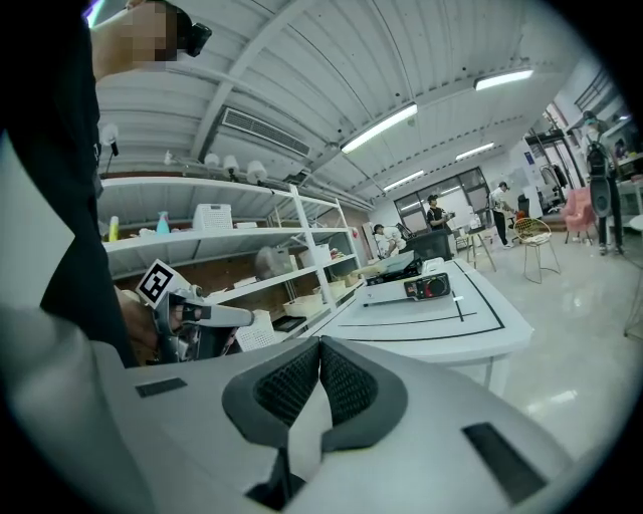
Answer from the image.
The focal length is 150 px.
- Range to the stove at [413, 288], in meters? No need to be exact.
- 0.42 meters.
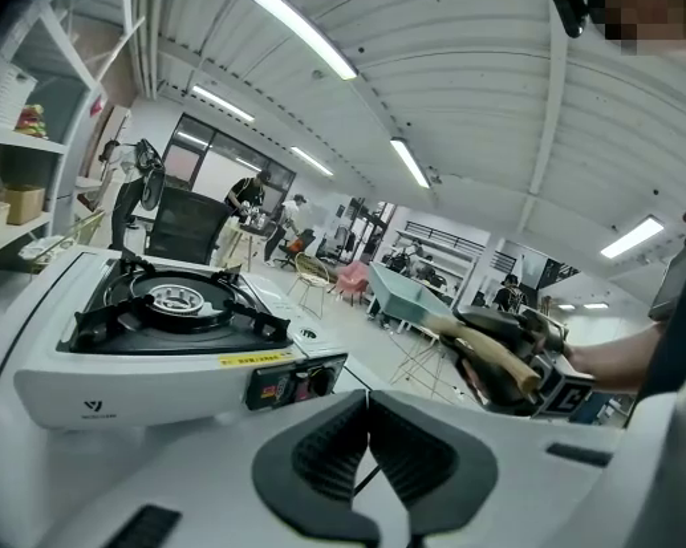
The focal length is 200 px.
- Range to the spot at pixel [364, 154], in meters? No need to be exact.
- 3.61 meters.
